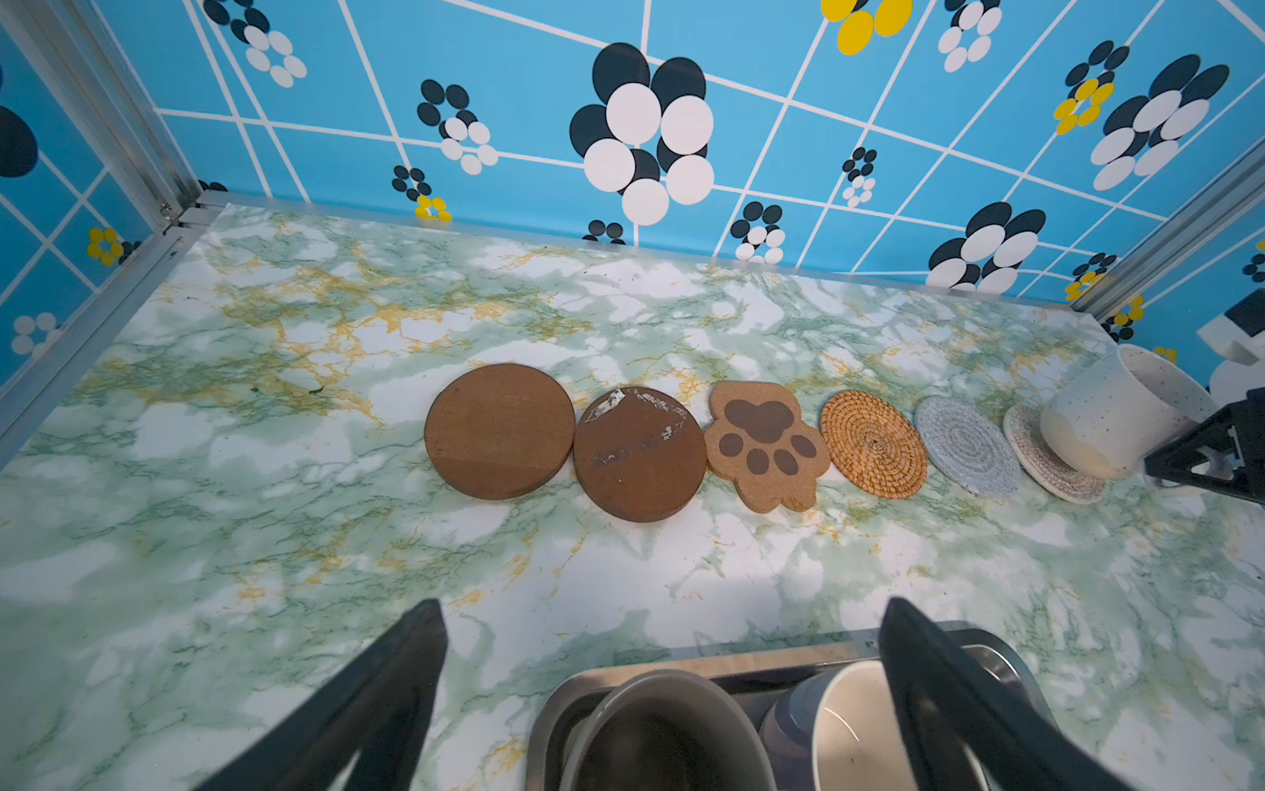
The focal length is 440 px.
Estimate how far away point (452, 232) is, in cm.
47.8
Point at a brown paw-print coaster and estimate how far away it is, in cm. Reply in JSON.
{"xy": [766, 451], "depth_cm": 38.8}
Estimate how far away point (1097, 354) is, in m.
0.605
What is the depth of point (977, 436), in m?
0.454
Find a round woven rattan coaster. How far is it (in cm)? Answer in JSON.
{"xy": [871, 438], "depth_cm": 42.4}
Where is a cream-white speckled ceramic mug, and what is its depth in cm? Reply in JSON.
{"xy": [1130, 402], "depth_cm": 38.2}
